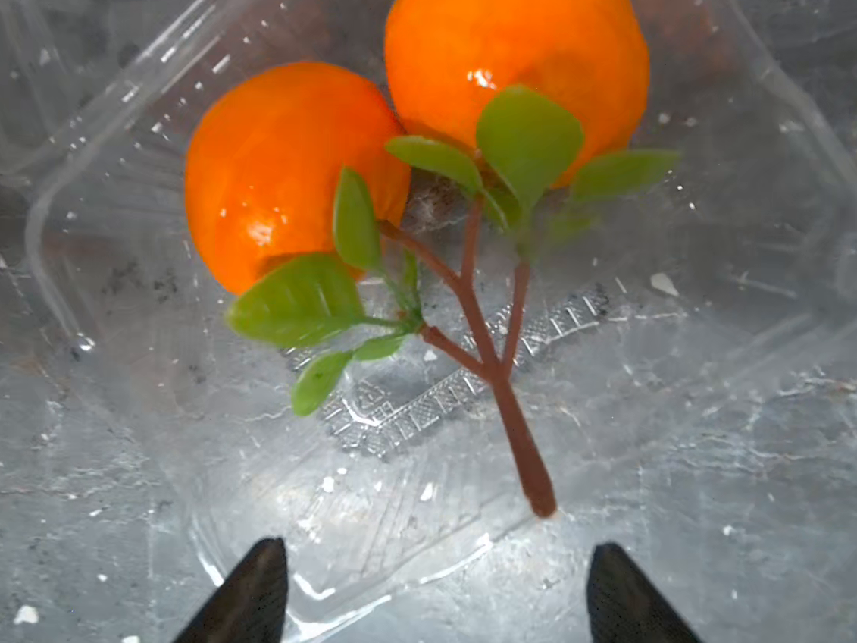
Input: In relation to the orange @ x=305, y=120, is the container @ x=735, y=268 right or left in the image?
Output: Right
Input: Is 50 millimetres forward too short, in the sense that the gripper's fingertips would stop short of the container @ x=735, y=268? True or false?
Output: True
Input: Toward the orange @ x=305, y=120, does the container @ x=735, y=268 need to move up or down in the image?
Output: Up
